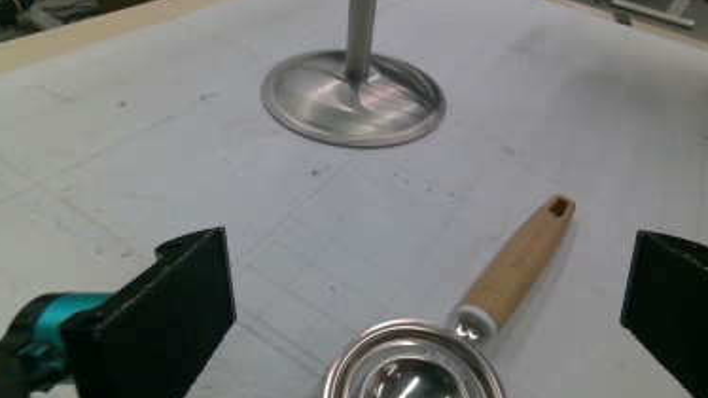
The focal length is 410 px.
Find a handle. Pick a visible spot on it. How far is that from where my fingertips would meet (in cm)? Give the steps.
Where the fingertips would meet: pixel (421, 249), depth ≈ 11.4 cm
Handle: pixel (498, 290), depth ≈ 19.5 cm
Forward = object depth − fingertip depth = 19.5 − 11.4 = 8.1 cm
Right of the fingertips ≈ 4.4 cm
Down from the fingertips ≈ 2.5 cm
Straight-line distance = √(forward² + right² + down²) = √(8.1² + 4.4² + 2.5²) = 9.6 cm
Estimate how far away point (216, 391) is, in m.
0.166
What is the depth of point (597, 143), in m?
0.335
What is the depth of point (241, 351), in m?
0.179
